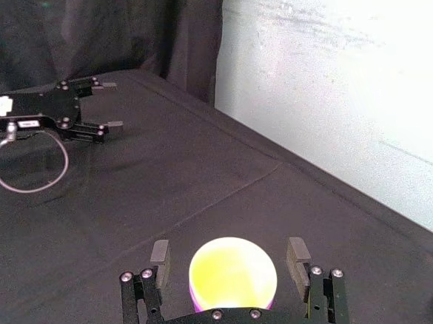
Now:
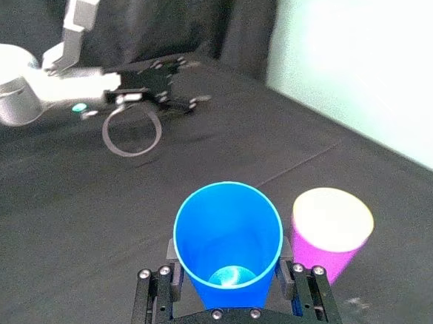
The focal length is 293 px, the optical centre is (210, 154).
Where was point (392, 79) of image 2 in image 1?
[337, 97]
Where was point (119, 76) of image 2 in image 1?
[11, 100]
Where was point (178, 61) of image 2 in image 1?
[93, 82]
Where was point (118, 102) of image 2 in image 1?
[10, 130]
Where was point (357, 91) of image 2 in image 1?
[304, 109]
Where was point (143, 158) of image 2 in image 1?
[49, 193]
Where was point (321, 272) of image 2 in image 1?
on the gripper
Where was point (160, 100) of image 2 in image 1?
[62, 127]
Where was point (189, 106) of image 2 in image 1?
[98, 132]
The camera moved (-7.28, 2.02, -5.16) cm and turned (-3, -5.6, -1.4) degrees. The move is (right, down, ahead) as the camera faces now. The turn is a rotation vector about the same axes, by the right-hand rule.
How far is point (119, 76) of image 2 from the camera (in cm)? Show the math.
In image 1: (11, 100)
Lens distortion: small
Corrected for the turn = (11, 100) rotated by (3, 5.6, 1.4) degrees = (50, 83)
Shift in x = 50 - 119 = -69 px
Pixels from centre = 50 - 210 = -160 px
Depth = (focal length * move right - pixels from centre * move ahead) / shift = (293 * (-7.28) - (-160) * (-5.16)) / (-69) = (-2133.04 - 825.6) / (-69) = -2958.64 / (-69) = 42.9 cm
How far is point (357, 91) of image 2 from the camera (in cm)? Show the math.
In image 1: (304, 109)
Lens distortion: small
Corrected for the turn = (304, 109) rotated by (3, 5.6, 1.4) degrees = (339, 94)
Shift in x = 339 - 357 = -18 px
Pixels from centre = 339 - 210 = 129 px
Depth = (focal length * move right - pixels from centre * move ahead) / shift = (293 * (-7.28) - 129 * (-5.16)) / (-18) = (-2133.04 - (-665.64)) / (-18) = -1467.4 / (-18) = 81.5 cm
